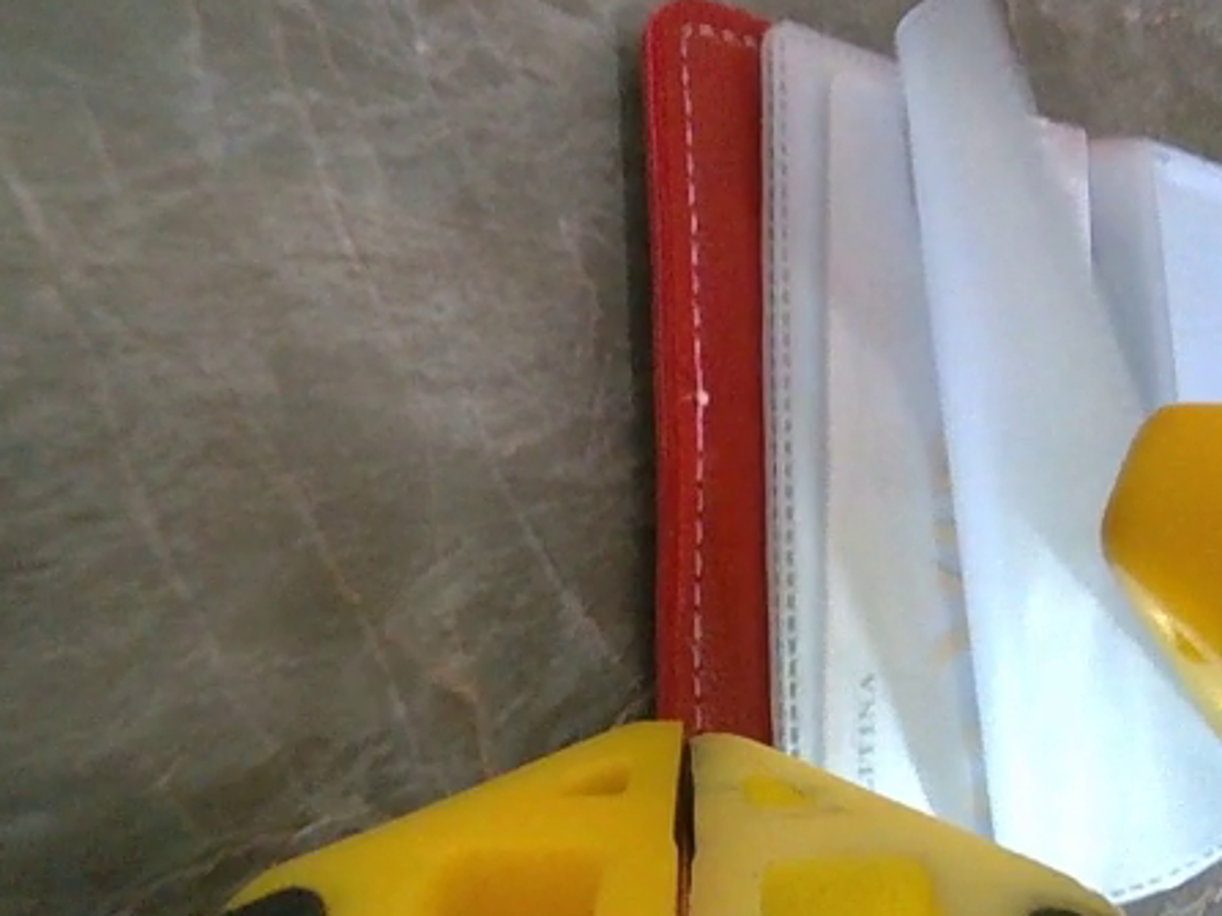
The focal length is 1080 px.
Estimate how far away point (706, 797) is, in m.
0.078
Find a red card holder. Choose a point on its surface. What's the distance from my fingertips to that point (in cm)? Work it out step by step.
Where the fingertips would meet: at (692, 797), depth ≈ 9.4 cm
Red card holder: at (701, 42), depth ≈ 10.6 cm
Forward = object depth − fingertip depth = 10.6 − 9.4 = 1.2 cm
Right of the fingertips ≈ 0.1 cm
Down from the fingertips ≈ -7.0 cm
Straight-line distance = √(forward² + right² + down²) = √(1.2² + 0.1² + (-7.0)²) = 7.1 cm
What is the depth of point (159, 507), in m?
0.079
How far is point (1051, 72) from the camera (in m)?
0.161
